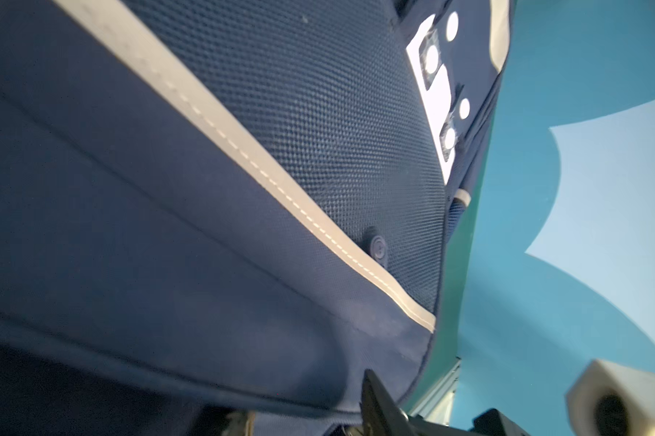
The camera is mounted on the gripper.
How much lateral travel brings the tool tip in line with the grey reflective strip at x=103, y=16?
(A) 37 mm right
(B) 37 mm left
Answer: B
